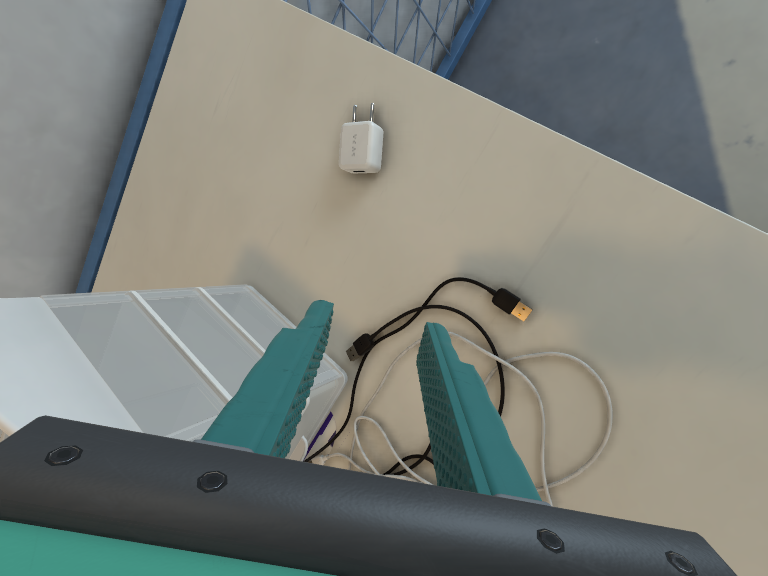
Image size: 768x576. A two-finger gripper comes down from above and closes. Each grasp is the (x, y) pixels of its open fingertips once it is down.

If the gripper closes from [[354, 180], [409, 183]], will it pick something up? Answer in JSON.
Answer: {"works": false, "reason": "finger_hits_object"}

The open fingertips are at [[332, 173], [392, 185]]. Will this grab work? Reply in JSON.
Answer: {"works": false, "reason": "slips"}

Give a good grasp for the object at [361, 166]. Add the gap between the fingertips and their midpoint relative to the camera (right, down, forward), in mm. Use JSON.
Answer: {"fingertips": [[333, 142], [400, 158]], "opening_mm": 77, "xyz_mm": [-18, -132, 375]}

